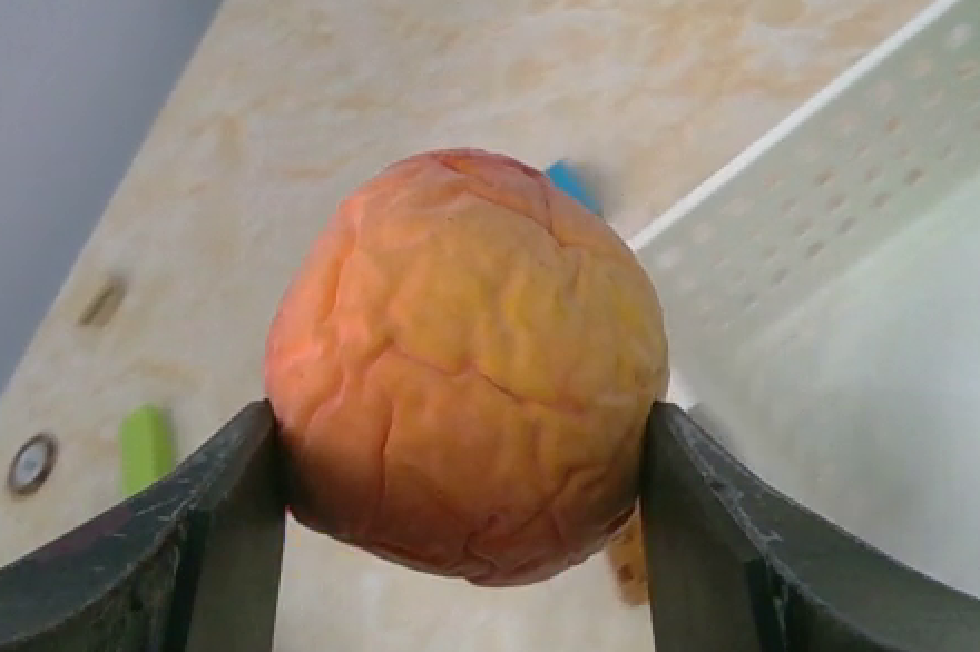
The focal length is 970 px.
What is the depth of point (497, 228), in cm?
13.1
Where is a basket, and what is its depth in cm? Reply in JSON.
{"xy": [936, 130], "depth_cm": 34.0}
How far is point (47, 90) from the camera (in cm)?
71.2
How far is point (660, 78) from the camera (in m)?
0.473
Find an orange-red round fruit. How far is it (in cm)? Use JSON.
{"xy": [464, 363], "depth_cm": 12.1}
